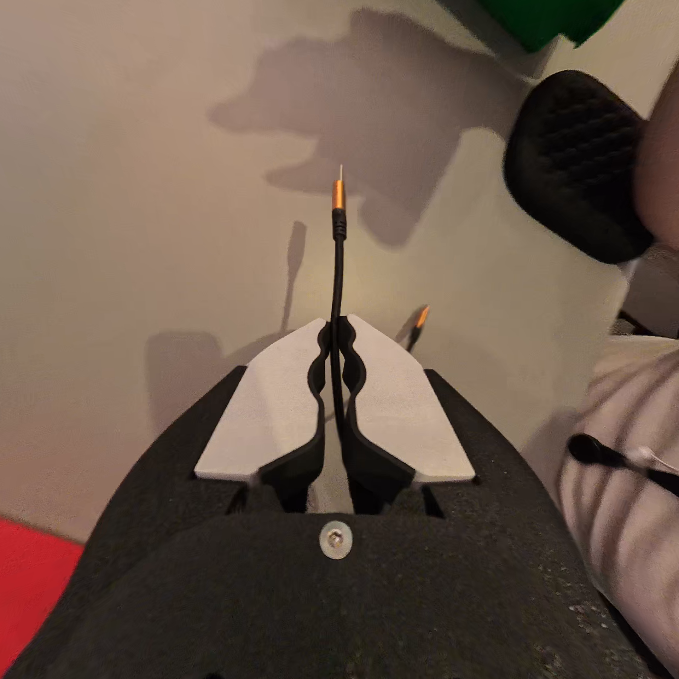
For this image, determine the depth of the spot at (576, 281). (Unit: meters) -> 0.285
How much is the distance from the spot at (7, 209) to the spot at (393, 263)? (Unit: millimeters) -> 262
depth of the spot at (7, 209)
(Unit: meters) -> 0.178
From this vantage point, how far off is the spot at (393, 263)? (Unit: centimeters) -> 24.0
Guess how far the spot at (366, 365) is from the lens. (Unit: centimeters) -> 9.6
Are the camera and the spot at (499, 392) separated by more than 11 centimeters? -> Yes
